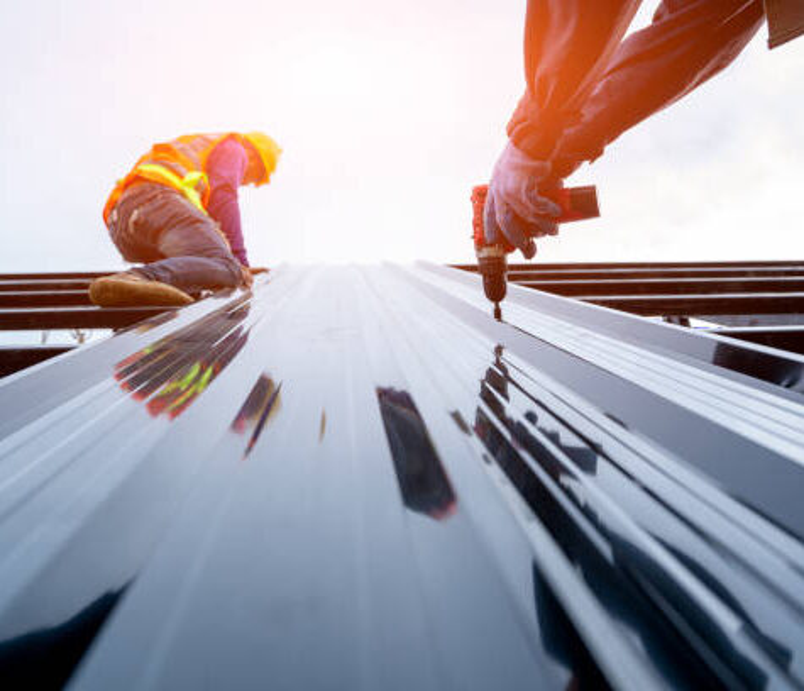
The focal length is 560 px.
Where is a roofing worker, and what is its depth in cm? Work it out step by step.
Position in the image: (183, 217)
Edge pixels: (112, 305), (249, 132)
Size in the image = √((249 - 112)² + (305 - 132)²) = 221 px
Physical size ≈ 67.7 cm
Depth = focal length · physical size / size in the image = 560 · 67.7 / 221 = 171.5 cm
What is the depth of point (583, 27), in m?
0.861
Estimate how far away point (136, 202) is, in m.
1.708
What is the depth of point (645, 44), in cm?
105.4
